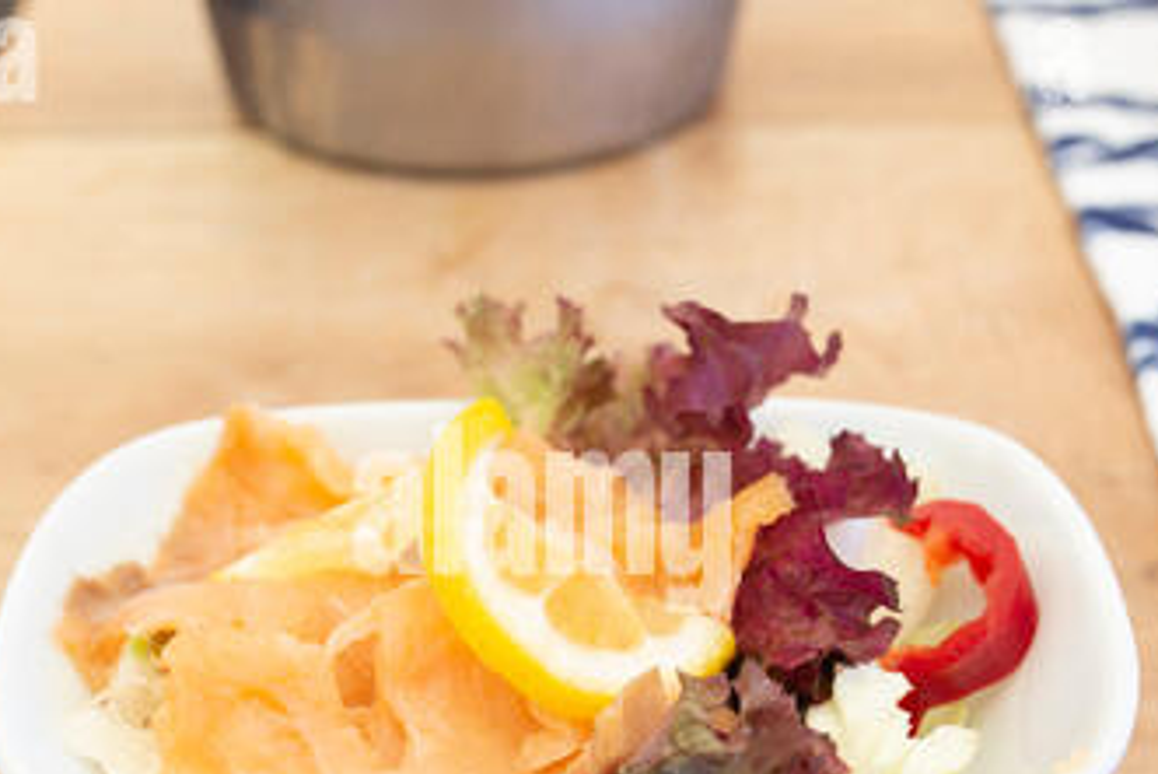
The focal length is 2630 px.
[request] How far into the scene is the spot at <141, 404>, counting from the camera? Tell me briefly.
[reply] Roughly 641 millimeters from the viewpoint.
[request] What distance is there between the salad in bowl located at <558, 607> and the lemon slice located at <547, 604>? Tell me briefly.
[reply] roughly 2 millimeters
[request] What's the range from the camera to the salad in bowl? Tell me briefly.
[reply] Around 469 millimeters.
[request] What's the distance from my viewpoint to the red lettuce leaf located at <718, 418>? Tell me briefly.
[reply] 505 millimeters or so.
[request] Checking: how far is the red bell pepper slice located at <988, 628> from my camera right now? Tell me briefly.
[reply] Somewhere near 485 millimeters.
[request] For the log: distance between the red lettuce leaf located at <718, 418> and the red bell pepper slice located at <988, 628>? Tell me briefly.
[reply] Approximately 66 millimeters.
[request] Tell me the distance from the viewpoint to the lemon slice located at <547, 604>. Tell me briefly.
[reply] Estimated at 468 millimeters.
